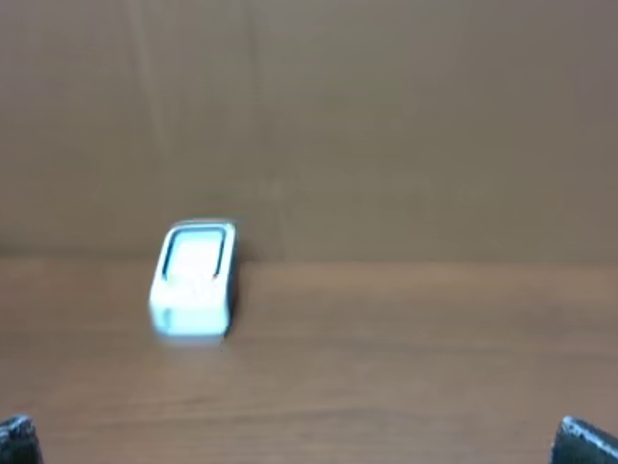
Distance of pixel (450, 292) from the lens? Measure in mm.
about 650 mm
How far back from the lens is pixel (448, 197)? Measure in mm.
about 662 mm
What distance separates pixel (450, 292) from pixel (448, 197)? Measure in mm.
about 119 mm
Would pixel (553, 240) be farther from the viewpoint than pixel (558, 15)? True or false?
true
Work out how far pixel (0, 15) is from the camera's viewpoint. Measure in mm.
about 639 mm
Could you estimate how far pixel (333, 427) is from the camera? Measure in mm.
about 489 mm
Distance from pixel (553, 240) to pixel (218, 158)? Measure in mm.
about 441 mm
